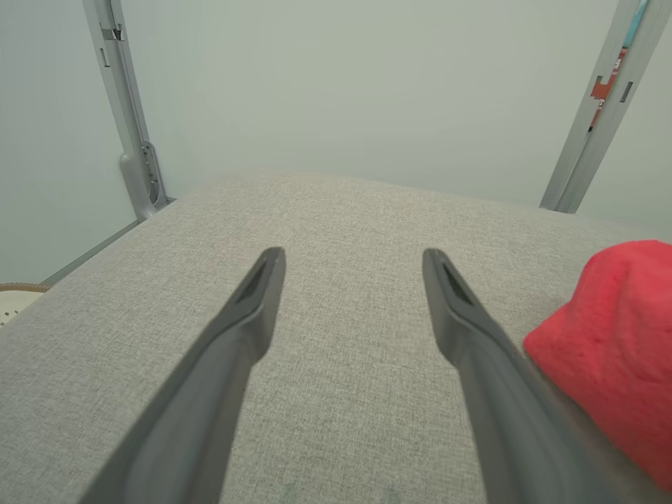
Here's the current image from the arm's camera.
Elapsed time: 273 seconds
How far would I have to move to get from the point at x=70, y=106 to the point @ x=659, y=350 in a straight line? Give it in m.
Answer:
Just about 0.872 m.
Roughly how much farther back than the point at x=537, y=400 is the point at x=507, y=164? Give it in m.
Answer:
About 0.622 m.
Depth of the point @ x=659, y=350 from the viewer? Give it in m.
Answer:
The point @ x=659, y=350 sits about 0.151 m away.
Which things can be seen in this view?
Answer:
A grey fabric-like surface, a bright red soft-looking item, two gripper fingers, pale panels with metal posts, and part of a pale rimmed object at the left edge.
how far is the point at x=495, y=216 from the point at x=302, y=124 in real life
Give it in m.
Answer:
Around 0.508 m, point to point.
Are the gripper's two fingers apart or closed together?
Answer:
Apart
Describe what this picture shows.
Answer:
A two-fingered gripper reaches over a grey textured surface with a red soft-looking item on the right and pale panels with metal posts behind.
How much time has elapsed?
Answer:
273 seconds have elapsed.
